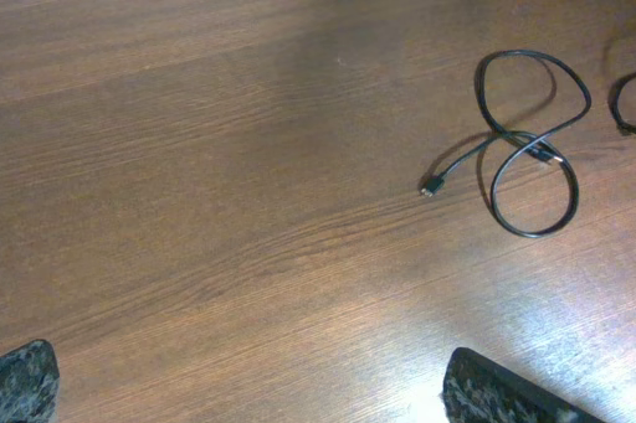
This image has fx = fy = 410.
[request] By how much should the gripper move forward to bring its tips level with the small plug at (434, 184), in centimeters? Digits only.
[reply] 38.2
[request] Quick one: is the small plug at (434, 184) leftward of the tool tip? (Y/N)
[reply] N
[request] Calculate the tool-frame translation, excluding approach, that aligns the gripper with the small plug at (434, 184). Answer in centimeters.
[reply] 20.8 to the right and 9.6 down
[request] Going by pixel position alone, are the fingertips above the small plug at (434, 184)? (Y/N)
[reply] N
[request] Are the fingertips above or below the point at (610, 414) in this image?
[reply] above
